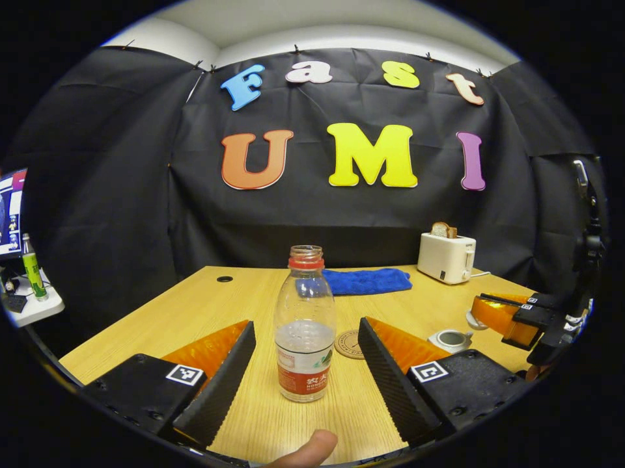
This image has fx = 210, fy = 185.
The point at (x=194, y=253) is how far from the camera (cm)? Estimated at 72.8 cm.
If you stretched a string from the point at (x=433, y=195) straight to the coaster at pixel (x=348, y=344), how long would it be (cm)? Somewhere around 67.0 cm.
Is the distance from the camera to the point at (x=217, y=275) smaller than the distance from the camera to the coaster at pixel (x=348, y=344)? No
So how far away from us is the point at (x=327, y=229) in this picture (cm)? Roughly 70.4 cm from the viewpoint.
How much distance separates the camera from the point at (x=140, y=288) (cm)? Estimated at 52.8 cm.
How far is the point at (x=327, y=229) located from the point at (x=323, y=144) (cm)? roughly 35.5 cm
